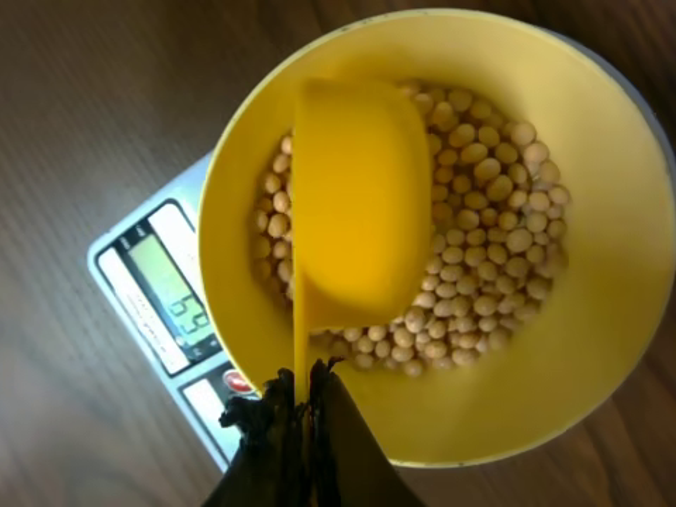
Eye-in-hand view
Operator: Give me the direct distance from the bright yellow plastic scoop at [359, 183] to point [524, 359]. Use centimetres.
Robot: My estimate is 9.2 cm.
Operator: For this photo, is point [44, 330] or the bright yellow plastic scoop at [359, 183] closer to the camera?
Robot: The bright yellow plastic scoop at [359, 183] is nearer.
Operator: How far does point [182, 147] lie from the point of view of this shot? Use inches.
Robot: It's about 8.1 in away.
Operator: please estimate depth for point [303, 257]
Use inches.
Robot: It's roughly 3.7 in from the lens.
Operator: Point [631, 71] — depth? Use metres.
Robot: It's 0.185 m away.
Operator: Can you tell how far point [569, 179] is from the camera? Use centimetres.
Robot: Approximately 14.3 cm.
